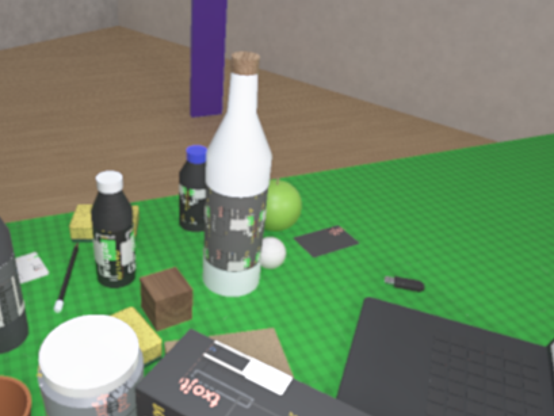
(1) Find out if the ball seen at x=272, y=252 is farther than 100 cm from the camera
Yes or no?
Solution: no
(2) Can you tell how far the point at x=218, y=222 is from the camera?
Solution: roughly 65.0 cm
(3) Any idea how far the bottle seen at x=236, y=187 is from the point at x=79, y=195?
Solution: roughly 169.7 cm
(4) What is the distance between the camera and the bottle seen at x=236, y=187?
Solution: roughly 61.9 cm
(5) Depth to the point at x=34, y=412, please.
Solution: roughly 52.7 cm
(6) Would you say the point at x=451, y=354 sits under 30 cm away from the camera? Yes or no?
Solution: no
